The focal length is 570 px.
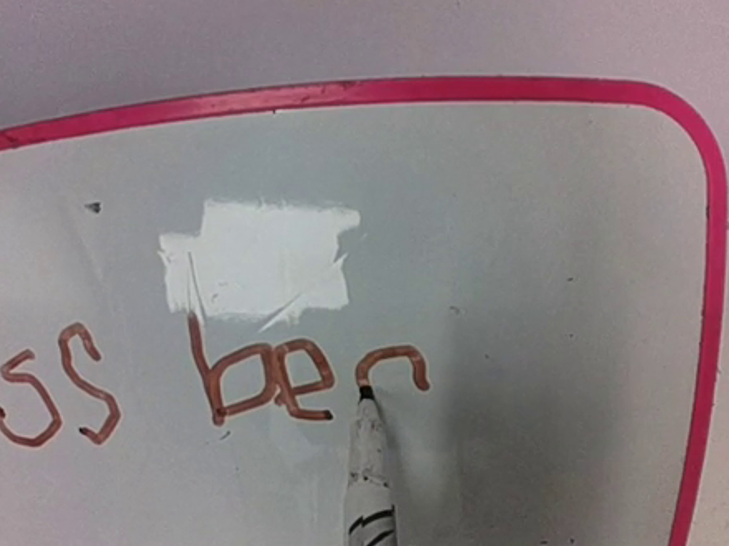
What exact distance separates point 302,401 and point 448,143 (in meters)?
0.072

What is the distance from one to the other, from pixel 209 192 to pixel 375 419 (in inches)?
2.67

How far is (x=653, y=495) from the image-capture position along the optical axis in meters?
0.136

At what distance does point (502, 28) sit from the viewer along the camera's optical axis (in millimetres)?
446

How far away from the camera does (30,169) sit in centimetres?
13.5

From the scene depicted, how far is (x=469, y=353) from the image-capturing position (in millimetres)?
134

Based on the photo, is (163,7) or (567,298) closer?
(567,298)

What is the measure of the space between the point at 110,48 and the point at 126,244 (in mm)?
567

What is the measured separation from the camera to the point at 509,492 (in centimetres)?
13.9

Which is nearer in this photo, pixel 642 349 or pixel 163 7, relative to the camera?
pixel 642 349

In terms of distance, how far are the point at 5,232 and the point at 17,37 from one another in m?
0.663

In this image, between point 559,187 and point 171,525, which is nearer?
point 559,187

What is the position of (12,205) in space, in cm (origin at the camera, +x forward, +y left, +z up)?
(13.7, 9.7, 2.0)

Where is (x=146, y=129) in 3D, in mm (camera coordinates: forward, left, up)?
(132, 54, 36)

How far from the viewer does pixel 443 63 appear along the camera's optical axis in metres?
0.489

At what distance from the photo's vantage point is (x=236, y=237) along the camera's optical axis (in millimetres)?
134

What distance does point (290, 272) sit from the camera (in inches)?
5.30

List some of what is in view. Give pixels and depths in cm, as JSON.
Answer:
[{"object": "white marker", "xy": [368, 500], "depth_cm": 10.3}]
